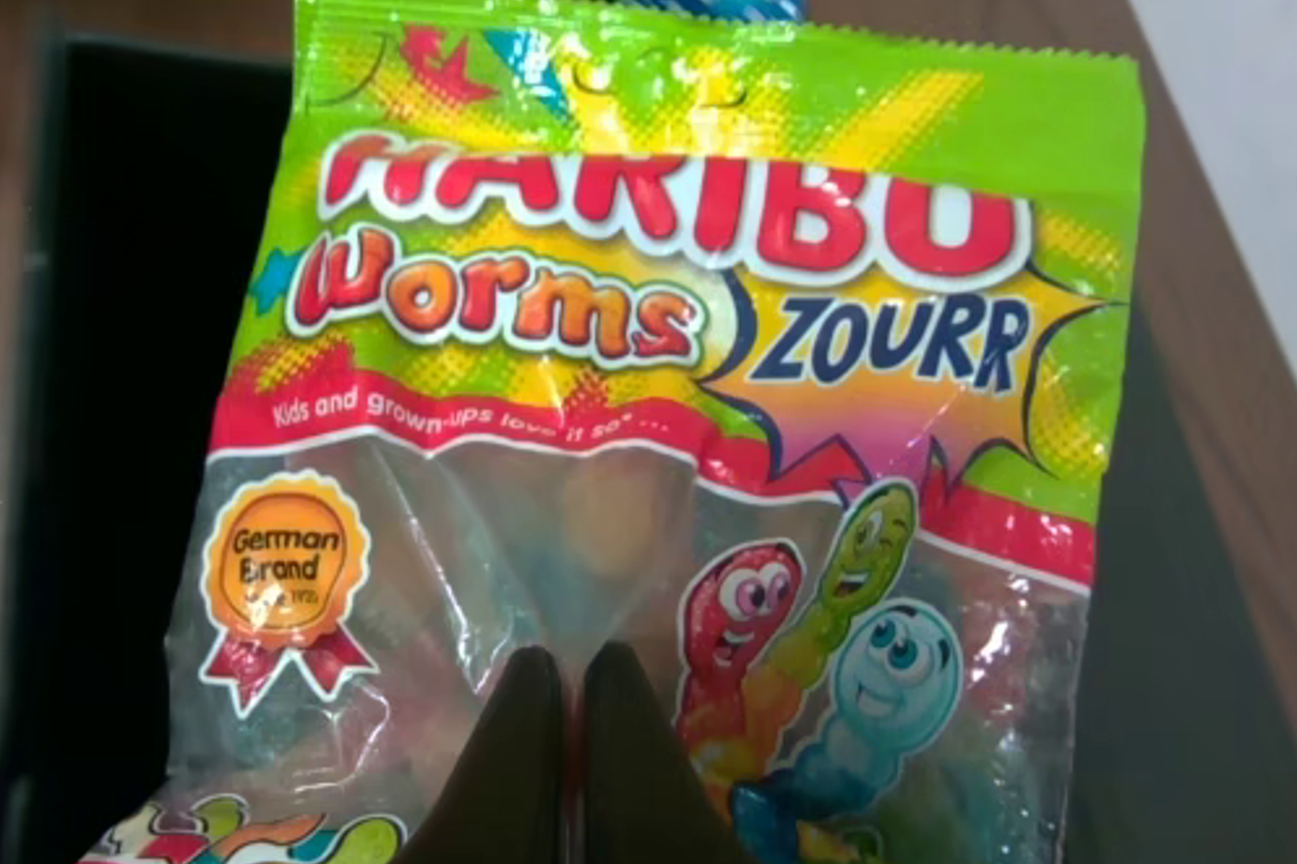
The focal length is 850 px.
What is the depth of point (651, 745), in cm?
7.3
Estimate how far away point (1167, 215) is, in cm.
40.0
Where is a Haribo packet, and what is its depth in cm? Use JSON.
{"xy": [674, 382], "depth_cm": 12.5}
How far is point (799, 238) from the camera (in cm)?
13.1
